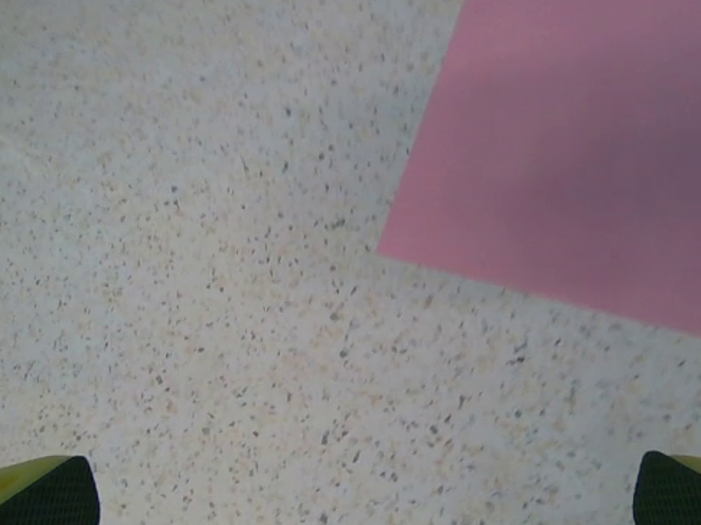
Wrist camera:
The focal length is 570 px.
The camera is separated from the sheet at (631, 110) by 22 centimetres.
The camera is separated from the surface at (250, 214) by 29 centimetres.
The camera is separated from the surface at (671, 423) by 19 centimetres.
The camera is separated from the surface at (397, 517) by 22 centimetres.
